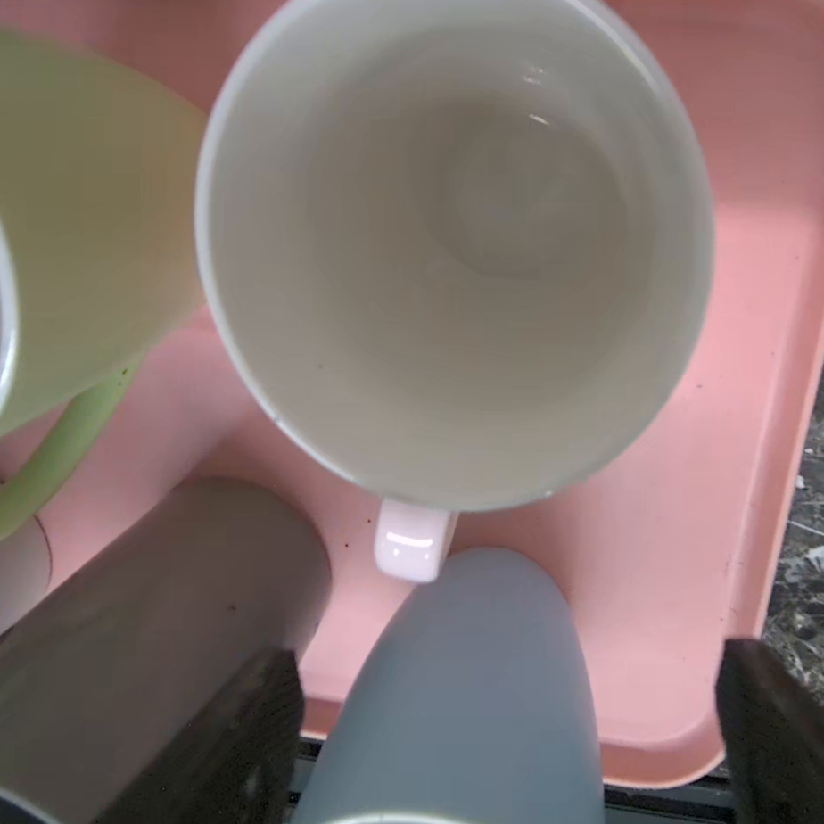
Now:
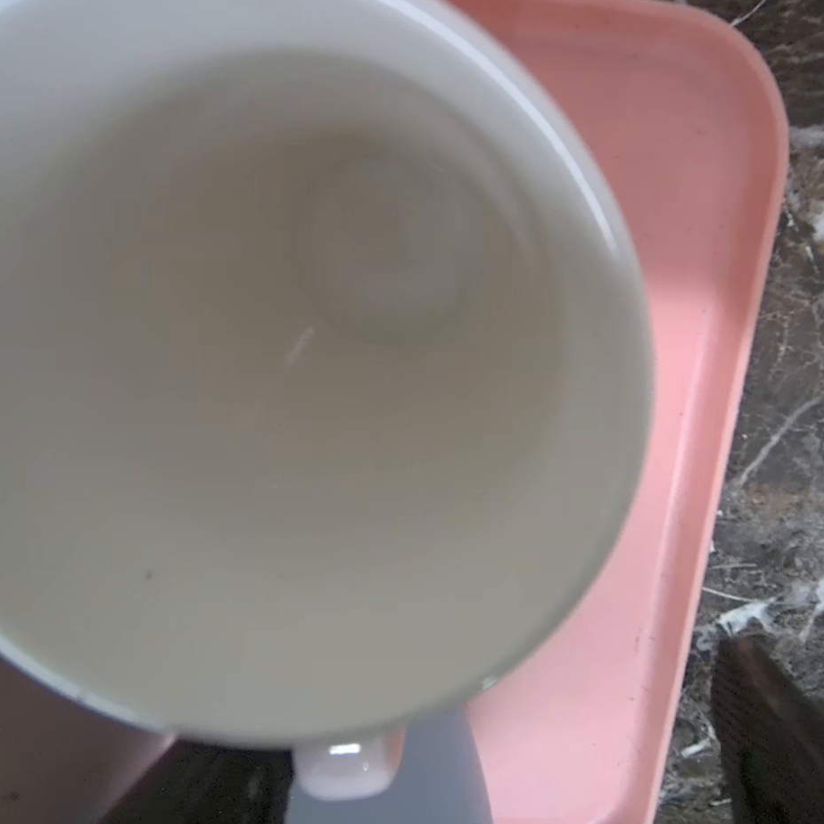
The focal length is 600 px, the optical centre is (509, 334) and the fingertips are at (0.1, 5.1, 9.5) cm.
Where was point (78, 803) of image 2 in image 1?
[274, 622]
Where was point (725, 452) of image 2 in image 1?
[813, 388]
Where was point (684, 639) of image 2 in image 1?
[770, 570]
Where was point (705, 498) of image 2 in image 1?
[793, 436]
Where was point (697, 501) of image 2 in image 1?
[786, 437]
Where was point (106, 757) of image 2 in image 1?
[298, 588]
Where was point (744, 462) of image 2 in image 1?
out of view
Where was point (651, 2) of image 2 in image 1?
out of view
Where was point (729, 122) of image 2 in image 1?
[820, 81]
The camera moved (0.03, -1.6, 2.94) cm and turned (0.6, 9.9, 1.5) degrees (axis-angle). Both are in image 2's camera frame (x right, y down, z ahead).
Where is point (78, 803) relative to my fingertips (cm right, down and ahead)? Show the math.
Match in image 1: (274, 622)
Lens distortion: small
Corrected for the turn = (274, 622) rotated by (-0.6, -9.9, -1.5) degrees = (151, 664)
Disparity in y = 664 - 803 = -139 px
Pixels from centre = 664 - 334 = 330 px
Depth = (focal length * move down - pixels from centre * move ahead) / disparity = (600 * (-1.6) - 330 * 2.94) / (-139) = (-960 - 970.2) / (-139) = -1930.2 / (-139) = 13.9 cm
Right of the camera ~ -10.0 cm
Down from the camera ~ 10.2 cm
From the fingertips = (right, down, depth) - fingertips = (-10.0, 10.2, 13.9) - (0.1, 5.1, 9.5) = (-10.1, 5.1, 4.4) cm
Between the fingers? no
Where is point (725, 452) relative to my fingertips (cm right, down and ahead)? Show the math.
Match in image 1: (813, 388)
Lens distortion: small
Corrected for the turn = (813, 388) rotated by (-0.6, -9.9, -1.5) degrees = (694, 384)
Disparity in y = 384 - 452 = -68 px
Pixels from centre = 384 - 334 = 50 px
Depth = (focal length * move down - pixels from centre * move ahead) / disparity = (600 * (-1.6) - 50 * 2.94) / (-68) = (-960 - 147) / (-68) = -1107 / (-68) = 16.3 cm
Right of the camera ~ 5.9 cm
Down from the camera ~ 3.0 cm
From the fingertips = (right, down, depth) - fingertips = (5.9, 3.0, 16.3) - (0.1, 5.1, 9.5) = (5.8, -2.1, 6.8) cm
Between the fingers? no
